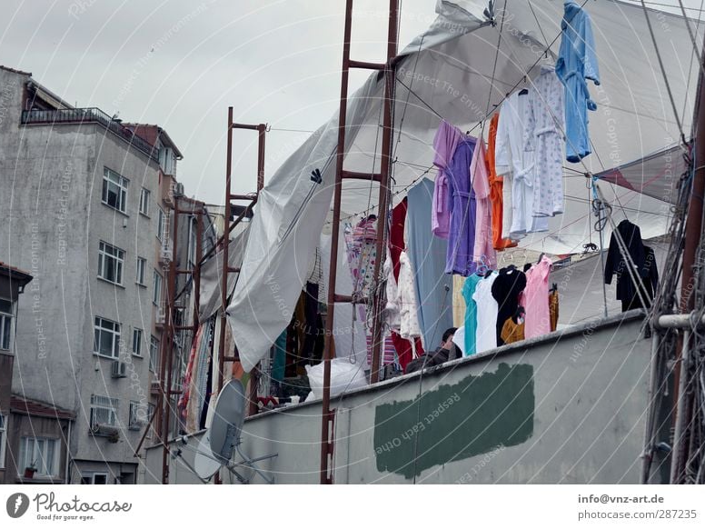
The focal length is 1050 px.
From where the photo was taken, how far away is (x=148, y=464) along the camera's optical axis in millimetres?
19872

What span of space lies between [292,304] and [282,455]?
5.37 ft

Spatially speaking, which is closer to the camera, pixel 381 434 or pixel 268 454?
pixel 381 434

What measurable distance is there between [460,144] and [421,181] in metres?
1.09

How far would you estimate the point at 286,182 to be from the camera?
11.5 metres

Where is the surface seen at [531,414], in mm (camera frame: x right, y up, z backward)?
(1125, -943, -6556)

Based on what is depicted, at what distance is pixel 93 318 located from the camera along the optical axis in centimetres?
2109

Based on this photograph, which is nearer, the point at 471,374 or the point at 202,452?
the point at 471,374

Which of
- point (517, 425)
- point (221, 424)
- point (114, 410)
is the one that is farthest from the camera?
point (114, 410)

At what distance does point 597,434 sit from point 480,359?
132 cm

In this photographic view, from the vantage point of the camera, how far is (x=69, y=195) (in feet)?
67.2

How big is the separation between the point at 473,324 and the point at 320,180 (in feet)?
8.58

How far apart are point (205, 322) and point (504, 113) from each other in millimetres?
9511

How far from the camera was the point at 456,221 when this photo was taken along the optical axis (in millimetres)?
9391

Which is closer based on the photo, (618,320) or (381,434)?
(618,320)

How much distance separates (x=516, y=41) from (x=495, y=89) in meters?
0.87

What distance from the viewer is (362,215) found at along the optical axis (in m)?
14.2

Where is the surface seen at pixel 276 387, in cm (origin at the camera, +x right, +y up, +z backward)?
(-103, -167, -1420)

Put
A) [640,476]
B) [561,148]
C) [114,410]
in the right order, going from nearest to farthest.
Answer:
[640,476], [561,148], [114,410]

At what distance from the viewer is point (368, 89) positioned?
33.3ft

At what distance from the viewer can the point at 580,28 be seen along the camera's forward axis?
7896mm

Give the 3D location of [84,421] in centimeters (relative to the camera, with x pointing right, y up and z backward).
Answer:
(-600, -351, -2342)

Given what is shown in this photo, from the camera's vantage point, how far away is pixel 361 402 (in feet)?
29.5
